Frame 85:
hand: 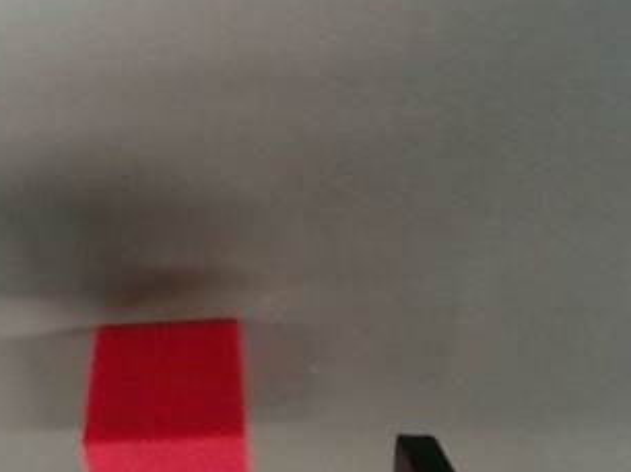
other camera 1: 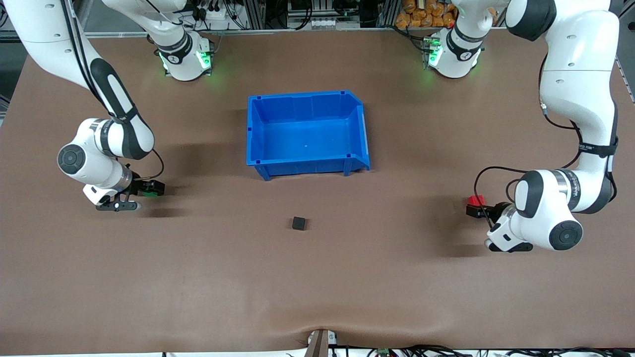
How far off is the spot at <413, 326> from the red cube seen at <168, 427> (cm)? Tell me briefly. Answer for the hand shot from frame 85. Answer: ~6 centimeters
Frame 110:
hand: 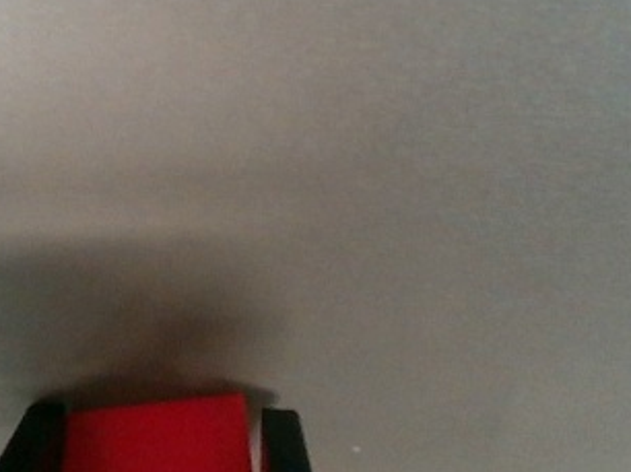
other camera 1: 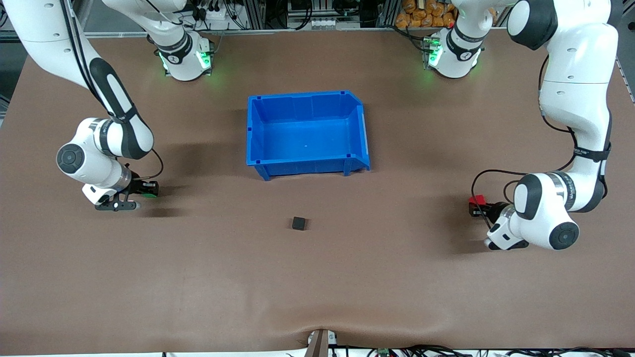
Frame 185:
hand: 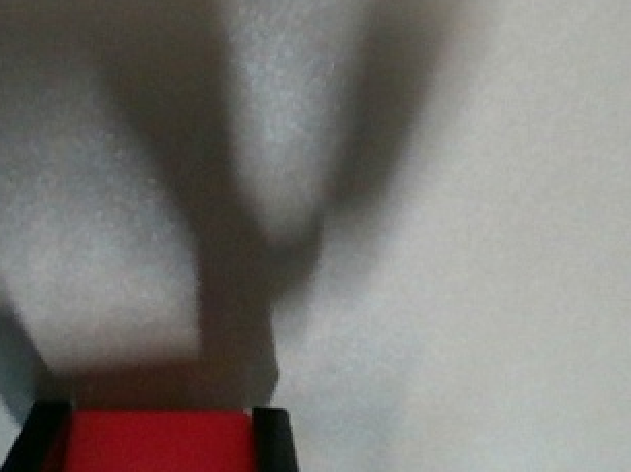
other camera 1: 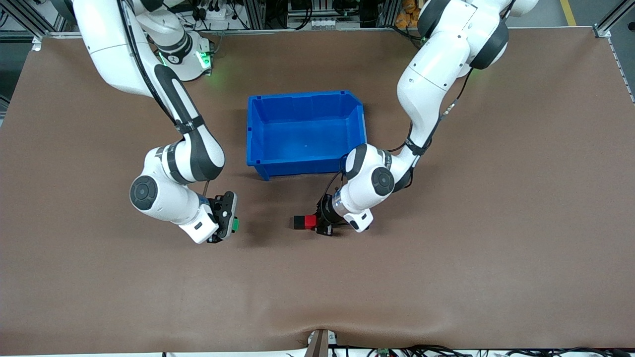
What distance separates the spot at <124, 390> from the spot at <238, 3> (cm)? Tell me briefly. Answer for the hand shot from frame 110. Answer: Estimated: 8 centimeters.
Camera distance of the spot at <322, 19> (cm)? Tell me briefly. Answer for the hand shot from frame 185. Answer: Roughly 10 centimeters from the viewpoint.
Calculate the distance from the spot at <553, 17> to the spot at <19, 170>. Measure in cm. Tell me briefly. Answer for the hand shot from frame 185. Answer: About 8 centimeters, straight-line.
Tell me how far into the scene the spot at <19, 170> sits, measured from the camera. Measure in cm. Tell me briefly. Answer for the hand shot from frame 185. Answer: 11 centimeters, roughly.
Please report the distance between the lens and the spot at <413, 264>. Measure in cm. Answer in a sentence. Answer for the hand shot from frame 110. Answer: It's roughly 14 centimeters from the lens.
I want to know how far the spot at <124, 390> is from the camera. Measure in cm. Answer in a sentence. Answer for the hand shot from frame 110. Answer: The depth is 15 centimeters.
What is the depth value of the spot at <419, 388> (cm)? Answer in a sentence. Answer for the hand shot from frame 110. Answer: It's about 16 centimeters away.
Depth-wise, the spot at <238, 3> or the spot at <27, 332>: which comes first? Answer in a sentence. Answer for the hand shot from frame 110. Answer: The spot at <238, 3> is nearer.
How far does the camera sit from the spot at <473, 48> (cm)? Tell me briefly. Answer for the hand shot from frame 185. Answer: About 11 centimeters.
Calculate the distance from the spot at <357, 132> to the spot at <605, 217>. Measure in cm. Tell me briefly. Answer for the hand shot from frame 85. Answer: Straight line: 6 centimeters.
